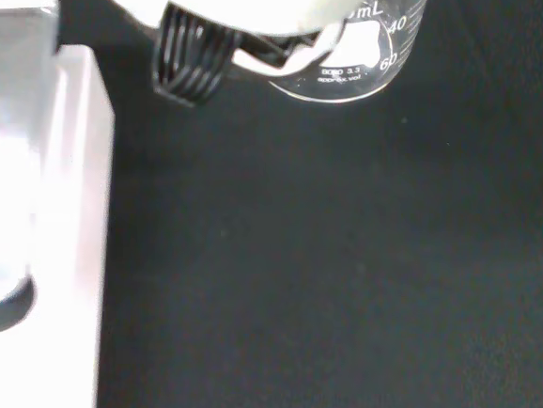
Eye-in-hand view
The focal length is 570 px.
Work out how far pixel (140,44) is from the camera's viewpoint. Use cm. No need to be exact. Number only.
36
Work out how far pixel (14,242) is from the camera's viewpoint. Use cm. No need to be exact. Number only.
20
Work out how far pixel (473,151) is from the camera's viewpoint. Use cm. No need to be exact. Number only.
33
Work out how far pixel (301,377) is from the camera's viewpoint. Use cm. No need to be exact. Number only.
25
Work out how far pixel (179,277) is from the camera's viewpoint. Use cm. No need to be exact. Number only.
28
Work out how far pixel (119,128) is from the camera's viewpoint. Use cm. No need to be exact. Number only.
32
